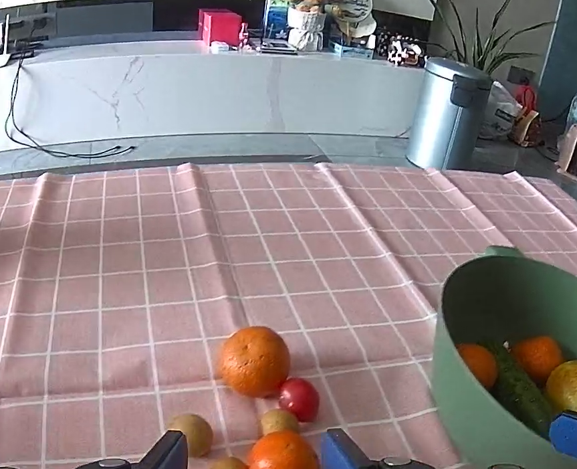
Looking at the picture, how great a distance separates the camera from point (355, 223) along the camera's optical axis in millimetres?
535

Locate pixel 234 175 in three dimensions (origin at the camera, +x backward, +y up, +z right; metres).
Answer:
(-0.592, 0.071, -0.064)

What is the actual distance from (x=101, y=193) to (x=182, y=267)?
167 millimetres

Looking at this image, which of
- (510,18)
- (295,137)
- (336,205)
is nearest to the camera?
(336,205)

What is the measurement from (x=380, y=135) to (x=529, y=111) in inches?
34.13

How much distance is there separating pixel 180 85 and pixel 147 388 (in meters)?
1.491

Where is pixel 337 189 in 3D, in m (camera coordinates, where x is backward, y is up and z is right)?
(-0.592, 0.054, 0.059)

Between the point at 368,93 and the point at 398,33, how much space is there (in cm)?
39.1

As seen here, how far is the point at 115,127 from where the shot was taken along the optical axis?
1.636 meters

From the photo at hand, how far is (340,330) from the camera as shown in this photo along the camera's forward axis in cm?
38.4

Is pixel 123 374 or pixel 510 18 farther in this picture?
pixel 510 18

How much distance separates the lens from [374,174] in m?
0.650

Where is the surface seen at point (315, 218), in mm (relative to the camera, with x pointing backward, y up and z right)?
(-531, 17, 28)

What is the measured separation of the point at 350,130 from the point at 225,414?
1.739 meters

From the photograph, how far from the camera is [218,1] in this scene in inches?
69.81

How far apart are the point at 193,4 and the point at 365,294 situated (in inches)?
66.14

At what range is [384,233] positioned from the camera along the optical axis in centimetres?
52.5

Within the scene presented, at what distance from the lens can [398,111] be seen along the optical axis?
1.950 meters

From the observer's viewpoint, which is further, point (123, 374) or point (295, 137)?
point (295, 137)

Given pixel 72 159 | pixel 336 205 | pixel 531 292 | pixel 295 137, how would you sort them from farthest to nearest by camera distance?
pixel 295 137 > pixel 72 159 > pixel 336 205 > pixel 531 292

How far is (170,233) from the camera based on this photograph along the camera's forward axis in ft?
1.542

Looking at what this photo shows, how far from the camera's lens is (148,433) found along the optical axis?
0.920 feet

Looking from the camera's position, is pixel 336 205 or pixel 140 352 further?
pixel 336 205
